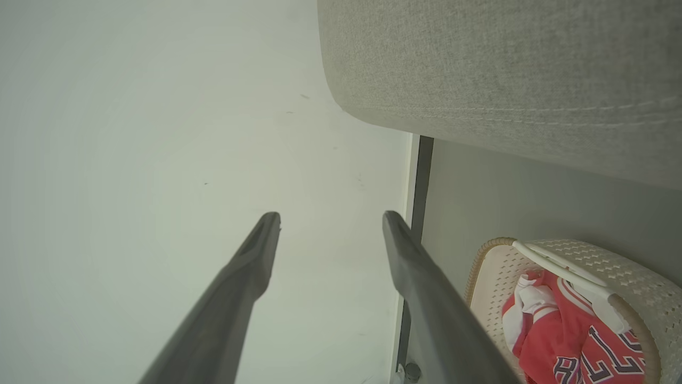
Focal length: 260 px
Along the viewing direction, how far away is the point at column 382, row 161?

I'd estimate 69.3 cm.

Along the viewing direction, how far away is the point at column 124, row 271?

I'd estimate 65.3 cm.

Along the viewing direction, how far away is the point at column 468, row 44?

I'd estimate 13.5 cm.

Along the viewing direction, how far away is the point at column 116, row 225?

I'd estimate 60.3 cm.

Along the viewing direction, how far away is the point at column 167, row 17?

I'd estimate 47.1 cm.

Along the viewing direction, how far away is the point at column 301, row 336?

I'd estimate 89.3 cm.

